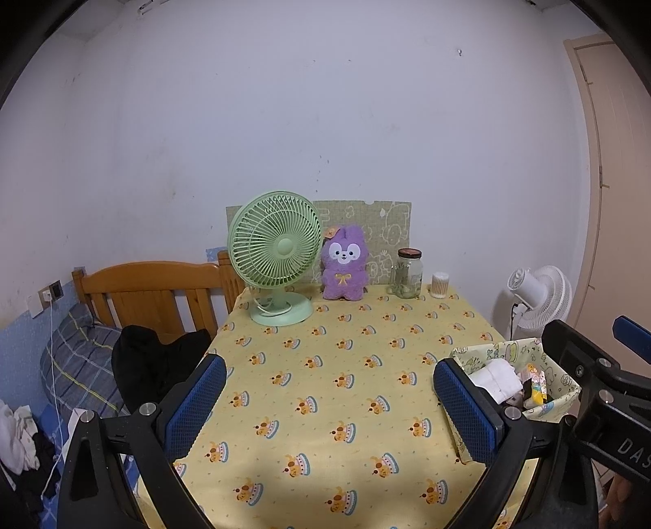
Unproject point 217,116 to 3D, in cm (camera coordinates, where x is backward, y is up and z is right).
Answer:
(-60.8, 53.4, -35.0)

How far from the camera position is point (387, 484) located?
23.6cm

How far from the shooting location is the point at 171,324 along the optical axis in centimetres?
85.2

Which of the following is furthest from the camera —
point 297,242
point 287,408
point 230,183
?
point 230,183

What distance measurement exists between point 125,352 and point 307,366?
0.646 meters

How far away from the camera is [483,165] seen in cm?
68.5

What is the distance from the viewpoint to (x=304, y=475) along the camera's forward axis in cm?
25.5

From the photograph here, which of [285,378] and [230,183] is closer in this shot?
[285,378]

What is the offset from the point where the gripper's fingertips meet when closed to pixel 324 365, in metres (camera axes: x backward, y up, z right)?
(-0.341, -0.123, -0.007)

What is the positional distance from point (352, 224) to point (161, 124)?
0.765m

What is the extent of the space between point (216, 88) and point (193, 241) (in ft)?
1.748

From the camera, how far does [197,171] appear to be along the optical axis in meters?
0.673

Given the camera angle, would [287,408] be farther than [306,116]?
No

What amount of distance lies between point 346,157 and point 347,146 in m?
0.037

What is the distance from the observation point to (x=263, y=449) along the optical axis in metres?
0.293

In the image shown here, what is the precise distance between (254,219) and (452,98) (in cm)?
76.5

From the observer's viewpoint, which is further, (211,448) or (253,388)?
(253,388)

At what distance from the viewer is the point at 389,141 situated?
2.186ft

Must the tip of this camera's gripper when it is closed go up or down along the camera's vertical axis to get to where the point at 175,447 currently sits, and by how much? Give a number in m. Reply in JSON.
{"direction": "down", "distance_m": 0.019}

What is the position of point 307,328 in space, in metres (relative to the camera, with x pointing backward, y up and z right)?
(-0.599, -0.107, -0.050)

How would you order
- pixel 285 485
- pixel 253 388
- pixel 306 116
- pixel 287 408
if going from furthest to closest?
pixel 306 116 > pixel 253 388 > pixel 287 408 > pixel 285 485

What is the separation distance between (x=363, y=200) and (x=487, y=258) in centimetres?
52.8

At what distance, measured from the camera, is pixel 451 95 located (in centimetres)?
59.0

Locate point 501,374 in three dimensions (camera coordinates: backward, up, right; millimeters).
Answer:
(-282, -129, 249)

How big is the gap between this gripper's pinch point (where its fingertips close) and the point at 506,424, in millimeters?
95

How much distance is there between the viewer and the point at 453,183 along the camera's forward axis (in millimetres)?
714

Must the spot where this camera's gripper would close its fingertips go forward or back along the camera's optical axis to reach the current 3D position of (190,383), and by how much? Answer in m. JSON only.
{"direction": "back", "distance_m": 0.048}
